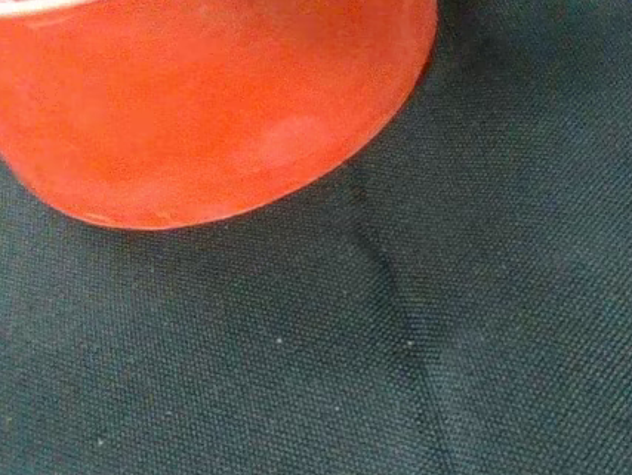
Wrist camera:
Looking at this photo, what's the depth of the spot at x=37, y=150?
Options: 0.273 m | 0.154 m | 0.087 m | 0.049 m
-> 0.154 m
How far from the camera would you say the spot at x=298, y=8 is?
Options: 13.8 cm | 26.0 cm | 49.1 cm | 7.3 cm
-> 13.8 cm
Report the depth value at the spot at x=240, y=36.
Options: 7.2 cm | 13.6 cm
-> 13.6 cm
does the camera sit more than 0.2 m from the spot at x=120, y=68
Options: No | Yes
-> No
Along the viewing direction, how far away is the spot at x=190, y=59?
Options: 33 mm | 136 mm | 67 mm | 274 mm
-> 136 mm
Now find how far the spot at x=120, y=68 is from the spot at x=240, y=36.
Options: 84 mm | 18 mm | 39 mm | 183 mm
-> 18 mm
